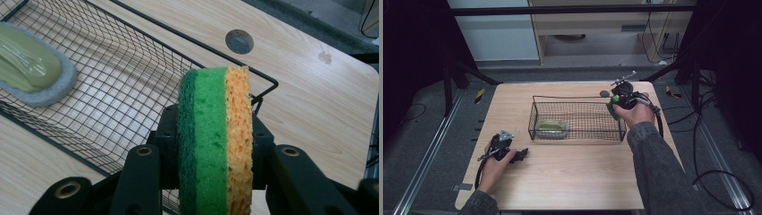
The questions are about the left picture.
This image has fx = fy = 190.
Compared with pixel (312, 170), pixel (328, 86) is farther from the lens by 256 mm.
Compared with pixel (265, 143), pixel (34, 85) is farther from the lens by 151 mm.
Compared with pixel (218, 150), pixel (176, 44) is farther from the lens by 239 mm.
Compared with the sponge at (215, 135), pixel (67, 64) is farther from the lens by 187 mm.
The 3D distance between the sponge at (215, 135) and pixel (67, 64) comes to 262 mm.
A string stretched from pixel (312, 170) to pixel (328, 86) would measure 324 mm.
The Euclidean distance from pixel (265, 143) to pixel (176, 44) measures 263 mm.
